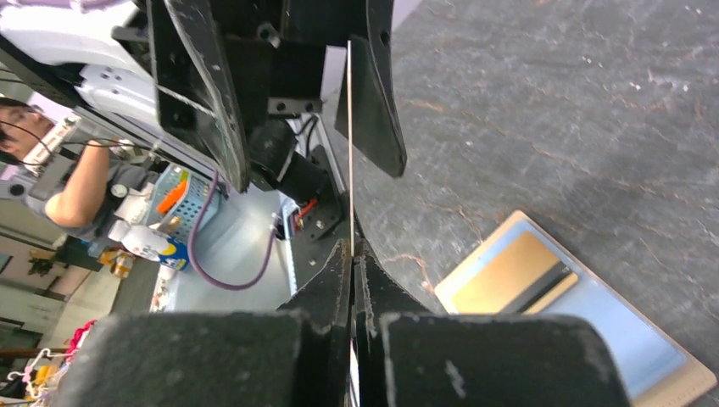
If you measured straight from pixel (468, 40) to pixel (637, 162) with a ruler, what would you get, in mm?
300 millimetres

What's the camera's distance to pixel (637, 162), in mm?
271 millimetres

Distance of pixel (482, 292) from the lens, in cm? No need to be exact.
29 centimetres

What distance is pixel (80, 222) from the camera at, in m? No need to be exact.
1.24 metres

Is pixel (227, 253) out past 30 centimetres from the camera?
yes

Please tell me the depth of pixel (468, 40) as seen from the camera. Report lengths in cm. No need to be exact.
49 centimetres

